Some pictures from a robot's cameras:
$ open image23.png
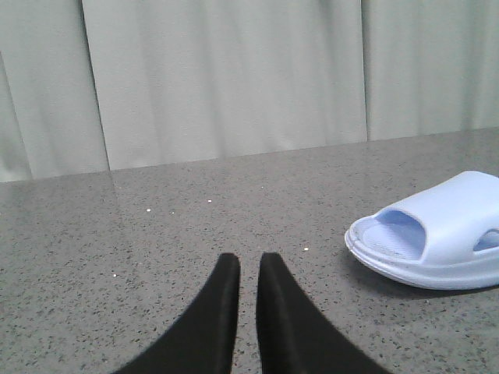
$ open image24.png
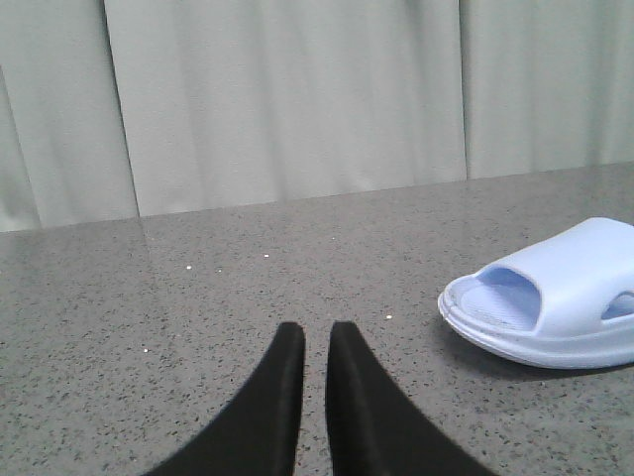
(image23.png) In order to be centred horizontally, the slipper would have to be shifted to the left.
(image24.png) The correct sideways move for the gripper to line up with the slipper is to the right.
